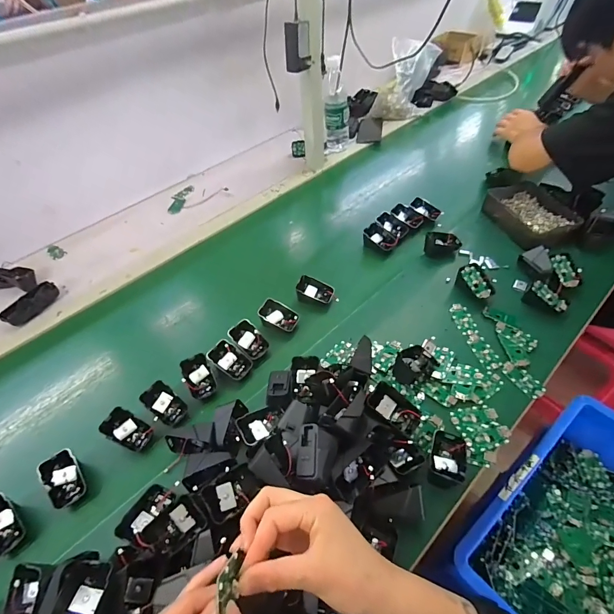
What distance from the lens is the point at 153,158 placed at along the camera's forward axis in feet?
3.252

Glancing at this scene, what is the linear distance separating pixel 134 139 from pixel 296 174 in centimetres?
44.4

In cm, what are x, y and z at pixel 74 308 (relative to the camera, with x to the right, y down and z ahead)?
(-47.7, 0.3, 70.7)

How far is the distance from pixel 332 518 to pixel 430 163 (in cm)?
94.6

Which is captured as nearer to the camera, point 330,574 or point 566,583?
point 330,574

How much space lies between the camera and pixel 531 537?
1.941 feet

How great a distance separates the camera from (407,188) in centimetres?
90.6

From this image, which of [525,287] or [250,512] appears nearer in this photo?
[250,512]

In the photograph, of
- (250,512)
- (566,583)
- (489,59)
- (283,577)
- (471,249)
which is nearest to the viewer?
(283,577)

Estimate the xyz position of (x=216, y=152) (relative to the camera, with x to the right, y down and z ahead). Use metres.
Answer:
(-0.271, -0.461, 1.057)

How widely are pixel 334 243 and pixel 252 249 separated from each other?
185 mm

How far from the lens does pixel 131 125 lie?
3.042ft

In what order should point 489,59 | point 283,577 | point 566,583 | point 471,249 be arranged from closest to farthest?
1. point 283,577
2. point 566,583
3. point 471,249
4. point 489,59

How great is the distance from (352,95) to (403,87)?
0.191m

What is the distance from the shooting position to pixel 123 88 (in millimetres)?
882

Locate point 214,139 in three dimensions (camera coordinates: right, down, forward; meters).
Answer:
(-0.271, -0.489, 1.040)

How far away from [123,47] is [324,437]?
99.2cm

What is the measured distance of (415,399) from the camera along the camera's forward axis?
1.731 ft

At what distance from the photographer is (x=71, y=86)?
2.680 ft

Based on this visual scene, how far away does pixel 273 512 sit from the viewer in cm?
28.0

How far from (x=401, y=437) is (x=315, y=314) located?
0.291 metres

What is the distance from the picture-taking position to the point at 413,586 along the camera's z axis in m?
0.271

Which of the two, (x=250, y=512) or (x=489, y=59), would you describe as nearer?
(x=250, y=512)
